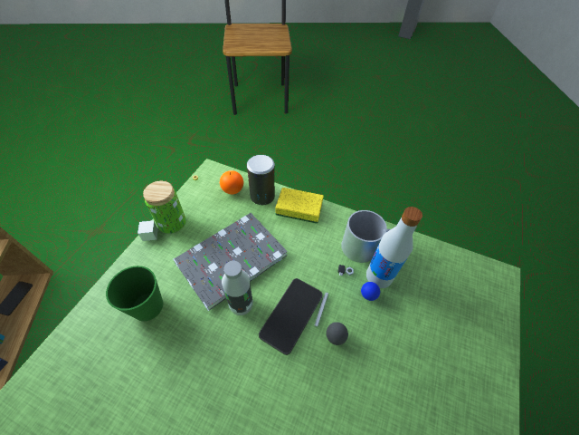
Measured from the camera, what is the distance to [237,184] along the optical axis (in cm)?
82.8

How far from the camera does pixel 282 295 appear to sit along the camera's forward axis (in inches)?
27.05

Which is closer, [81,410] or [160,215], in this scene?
[81,410]

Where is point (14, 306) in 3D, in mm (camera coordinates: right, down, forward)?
(-1234, 399, 1438)

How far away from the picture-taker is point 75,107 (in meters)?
2.380

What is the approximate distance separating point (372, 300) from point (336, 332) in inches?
4.52

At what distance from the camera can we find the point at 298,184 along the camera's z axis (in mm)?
1971

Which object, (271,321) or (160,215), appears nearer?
(271,321)

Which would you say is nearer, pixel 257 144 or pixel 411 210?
pixel 411 210

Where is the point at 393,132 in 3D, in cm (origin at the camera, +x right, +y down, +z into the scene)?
(74.2, -60.6, 230.1)

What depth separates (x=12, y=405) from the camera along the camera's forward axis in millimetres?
559

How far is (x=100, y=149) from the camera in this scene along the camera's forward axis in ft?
6.938

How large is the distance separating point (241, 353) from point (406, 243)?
14.85 inches

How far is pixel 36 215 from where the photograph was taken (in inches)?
69.98

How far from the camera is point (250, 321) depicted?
2.162 ft

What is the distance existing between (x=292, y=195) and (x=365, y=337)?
377 mm

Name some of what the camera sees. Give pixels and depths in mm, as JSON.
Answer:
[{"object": "sponge", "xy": [299, 205], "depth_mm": 807}, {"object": "bottle", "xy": [393, 249], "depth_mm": 597}, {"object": "ball", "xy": [370, 291], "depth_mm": 666}]

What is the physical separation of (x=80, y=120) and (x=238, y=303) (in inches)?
91.93
